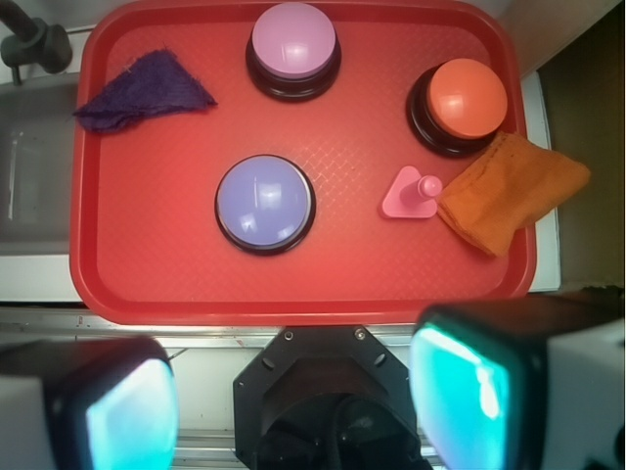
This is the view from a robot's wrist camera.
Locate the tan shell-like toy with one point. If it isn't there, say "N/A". N/A
From this vantage point, how far off is the spot at [574, 145]? That's 11.2 inches.
What is the distance between the spot at [474, 270] and the orange button at [468, 97], measured point to point? If it isn't there, say "N/A". Looks like 5.9 inches.
What distance is the red tray at [294, 308] from the camera at? If it isn't there, say "N/A". It's 10.8 inches away.
Find a blue button and give the pixel. If it isn't there, say "N/A". [263, 203]
What is the distance between the camera and the spot at [280, 232]? Roughly 10.1 inches from the viewpoint.
Locate the orange cloth and estimate the distance from the camera (inches). If it isn't there, say "N/A". [514, 192], 10.6 inches
